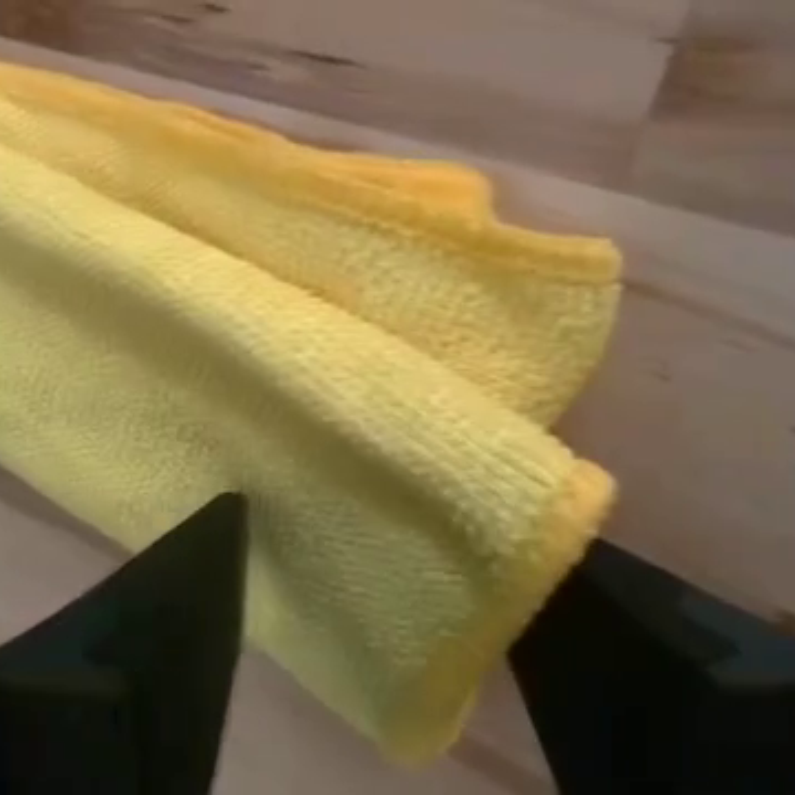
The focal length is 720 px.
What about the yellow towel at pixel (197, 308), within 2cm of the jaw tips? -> no
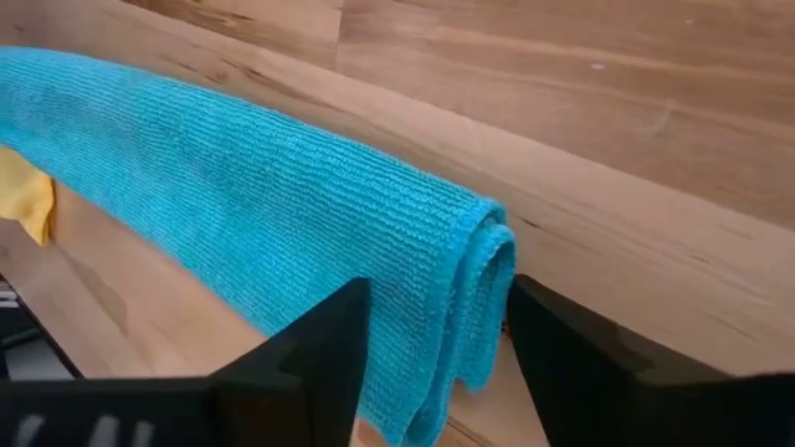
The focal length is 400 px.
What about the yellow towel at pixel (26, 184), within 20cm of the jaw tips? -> no
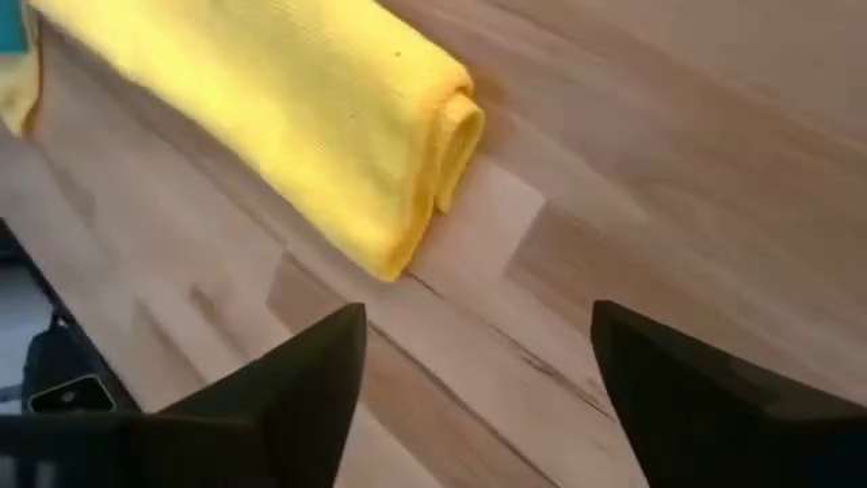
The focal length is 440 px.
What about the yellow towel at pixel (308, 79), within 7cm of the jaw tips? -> no
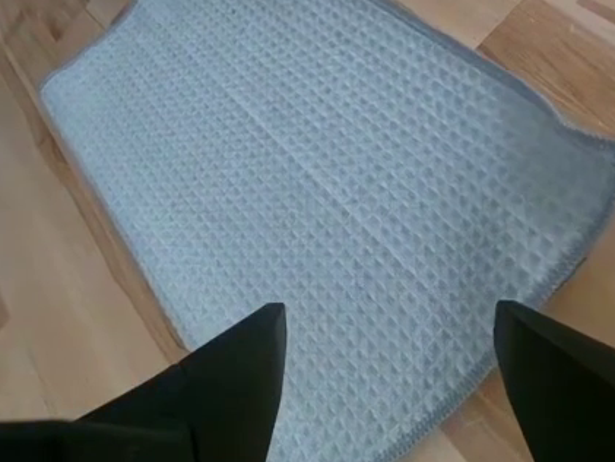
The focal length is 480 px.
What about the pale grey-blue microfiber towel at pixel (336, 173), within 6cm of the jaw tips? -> no
